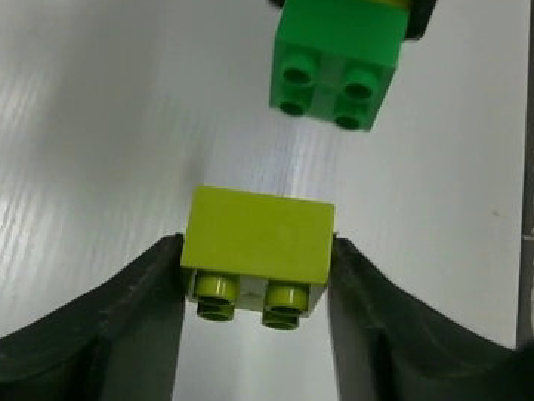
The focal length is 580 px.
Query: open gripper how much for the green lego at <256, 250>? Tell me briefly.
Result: A grasp on the green lego at <256, 250> requires a jaw opening of about 1.2 inches.
